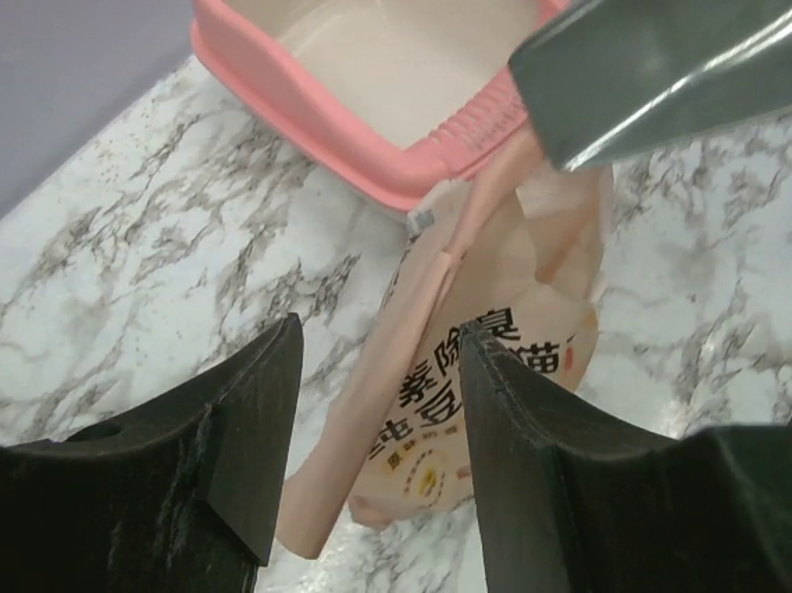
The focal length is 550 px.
Compared to the metal scoop near (x=719, y=31), which way vertically is the bag near (x=391, y=453) in the image, down or up? -> Down
In the picture, would the metal scoop near (x=719, y=31) be moved right or left to get to the bag near (x=391, y=453)? -> Left
Does a forward move of 23cm leave the gripper's fingertips short of the metal scoop near (x=719, y=31)? -> No
What depth direction, closer to the camera or farther from it, takes the metal scoop near (x=719, y=31) to the bag near (x=391, y=453)? -> Farther
